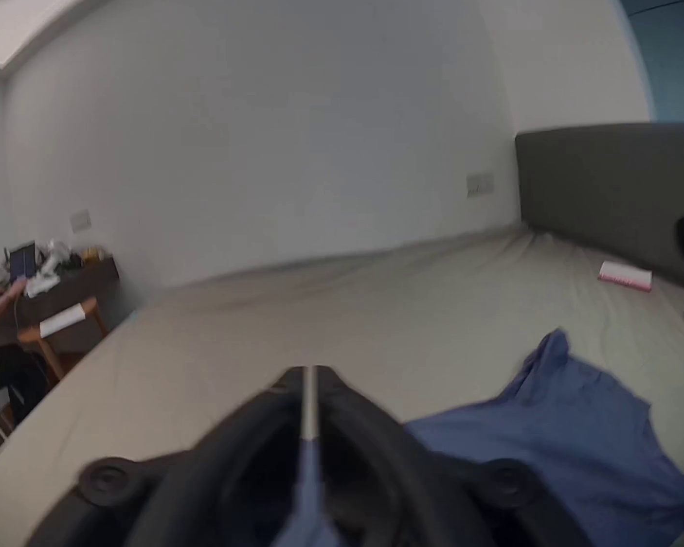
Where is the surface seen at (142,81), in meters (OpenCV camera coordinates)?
(-0.970, -0.944, 0.886)

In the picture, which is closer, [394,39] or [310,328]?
[310,328]

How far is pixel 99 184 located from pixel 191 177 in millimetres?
591

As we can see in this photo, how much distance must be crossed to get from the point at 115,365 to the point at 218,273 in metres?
0.715

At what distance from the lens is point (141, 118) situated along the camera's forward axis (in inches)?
37.63

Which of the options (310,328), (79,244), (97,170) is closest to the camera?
(310,328)

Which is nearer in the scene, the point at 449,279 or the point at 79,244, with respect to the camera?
the point at 449,279

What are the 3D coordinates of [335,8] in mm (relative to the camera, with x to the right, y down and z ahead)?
(15, -1257, 910)

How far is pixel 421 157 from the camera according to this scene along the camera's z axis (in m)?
1.205

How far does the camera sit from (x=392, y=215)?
127.9 centimetres

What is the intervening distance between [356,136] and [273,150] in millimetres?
381

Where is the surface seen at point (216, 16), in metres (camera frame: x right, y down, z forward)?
(-0.573, -1.240, 0.836)

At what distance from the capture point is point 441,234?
1.341 metres

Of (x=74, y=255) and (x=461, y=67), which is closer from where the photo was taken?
(x=74, y=255)

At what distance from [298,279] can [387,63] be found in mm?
1083

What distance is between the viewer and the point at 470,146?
121.0 centimetres

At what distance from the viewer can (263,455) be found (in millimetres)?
66

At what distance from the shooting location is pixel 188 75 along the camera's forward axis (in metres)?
0.927

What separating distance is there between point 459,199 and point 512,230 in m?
0.335

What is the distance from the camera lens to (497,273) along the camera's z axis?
88.8cm

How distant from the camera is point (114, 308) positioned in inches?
49.81

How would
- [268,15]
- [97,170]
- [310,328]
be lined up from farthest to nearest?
[97,170]
[268,15]
[310,328]

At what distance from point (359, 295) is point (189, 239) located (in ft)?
2.873
